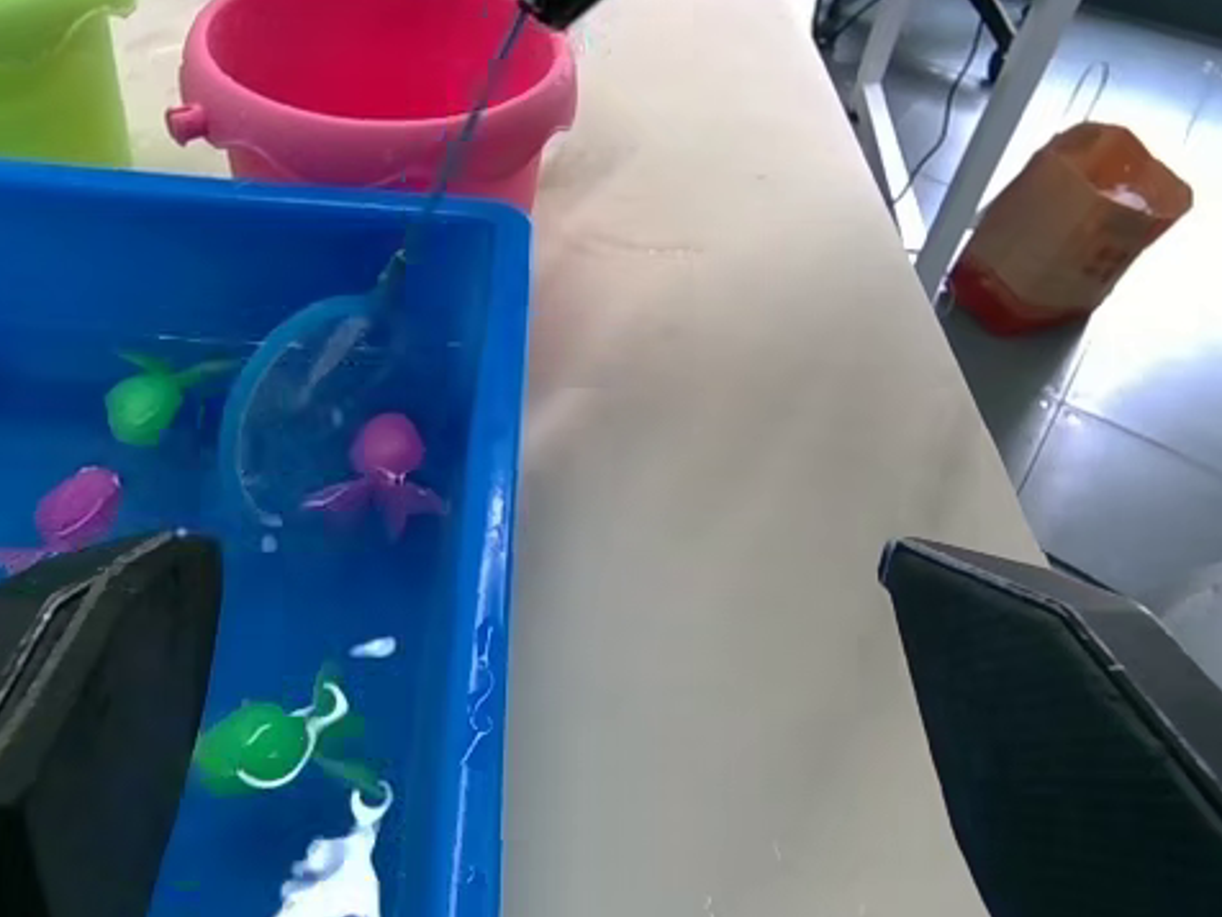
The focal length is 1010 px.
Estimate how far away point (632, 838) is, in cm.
20.6
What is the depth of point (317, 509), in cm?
23.9
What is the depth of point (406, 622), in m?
0.227
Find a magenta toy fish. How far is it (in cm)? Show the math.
Position in the image: (75, 512)
Opposite edges: (3, 568), (119, 480)
Size in pixels = sqrt((119 - 3)**2 + (568 - 480)**2) = 146 px
Actual size ~ 3.3 cm
Depth = focal length * actual size / size in pixels = 1010 * 3.3 / 146 = 22.8 cm
